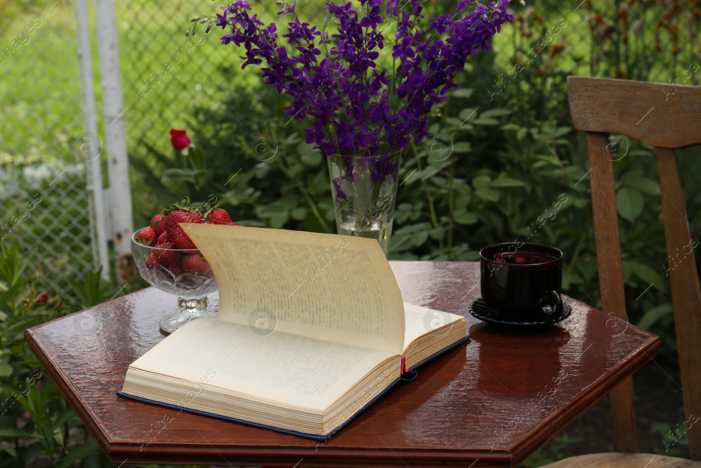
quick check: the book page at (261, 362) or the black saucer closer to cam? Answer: The book page
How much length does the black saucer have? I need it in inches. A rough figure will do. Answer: Roughly 4 in
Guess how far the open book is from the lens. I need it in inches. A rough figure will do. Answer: Roughly 40 in
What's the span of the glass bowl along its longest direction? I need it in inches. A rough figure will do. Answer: Roughly 5 in
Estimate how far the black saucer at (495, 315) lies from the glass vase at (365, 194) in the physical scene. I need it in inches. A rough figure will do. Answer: Roughly 8 in
